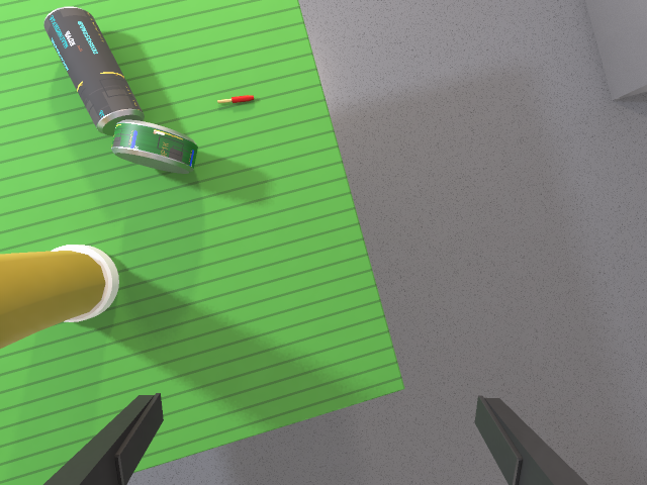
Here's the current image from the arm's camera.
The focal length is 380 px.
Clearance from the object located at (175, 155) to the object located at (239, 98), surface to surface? 0.064 m.
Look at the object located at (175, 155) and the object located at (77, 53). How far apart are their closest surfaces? 0.009 m.
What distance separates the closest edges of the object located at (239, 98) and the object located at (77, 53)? 0.087 m.
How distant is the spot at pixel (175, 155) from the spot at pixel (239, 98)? 0.121 m.
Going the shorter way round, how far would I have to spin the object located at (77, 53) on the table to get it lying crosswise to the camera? 63 degrees.
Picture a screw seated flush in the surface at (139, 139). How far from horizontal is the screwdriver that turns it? 88 degrees.
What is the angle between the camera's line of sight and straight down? 4 degrees.
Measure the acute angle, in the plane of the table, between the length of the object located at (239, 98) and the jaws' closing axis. 9 degrees.
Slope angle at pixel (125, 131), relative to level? 25 degrees.
